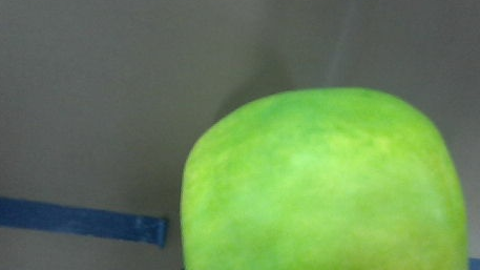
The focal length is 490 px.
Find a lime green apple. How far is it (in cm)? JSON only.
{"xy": [324, 223], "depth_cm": 10.3}
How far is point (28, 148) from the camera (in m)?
0.153
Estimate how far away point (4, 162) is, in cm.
15.1
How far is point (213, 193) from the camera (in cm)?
11.1
